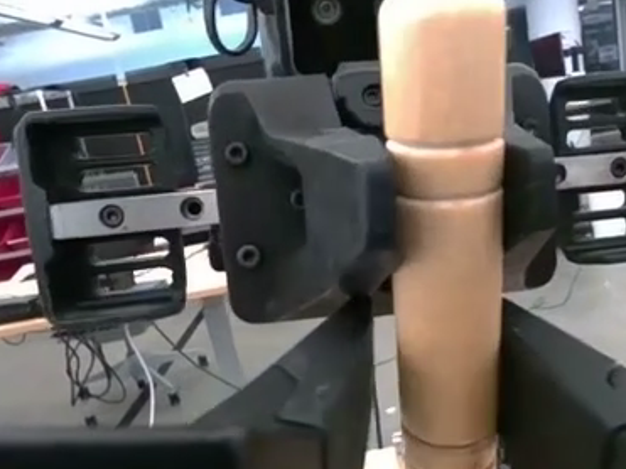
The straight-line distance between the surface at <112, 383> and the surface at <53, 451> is 3.2 m.
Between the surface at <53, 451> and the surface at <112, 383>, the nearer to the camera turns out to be the surface at <53, 451>.
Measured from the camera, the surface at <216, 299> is 2.3 m away.
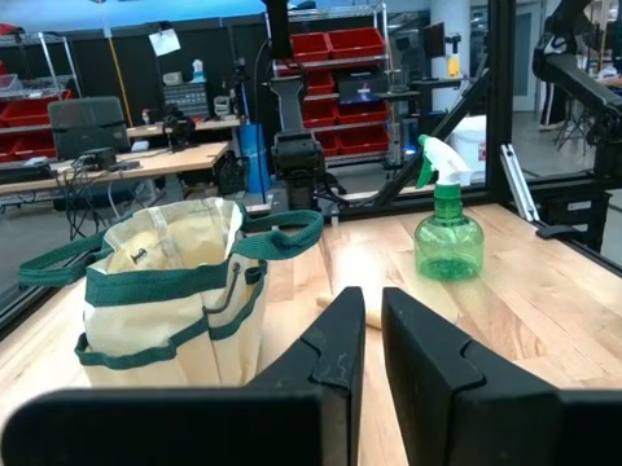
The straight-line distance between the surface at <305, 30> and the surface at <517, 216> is 4.1 m.
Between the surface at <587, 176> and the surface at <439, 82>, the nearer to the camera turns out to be the surface at <587, 176>.
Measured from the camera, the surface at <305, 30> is 4.3 m away.
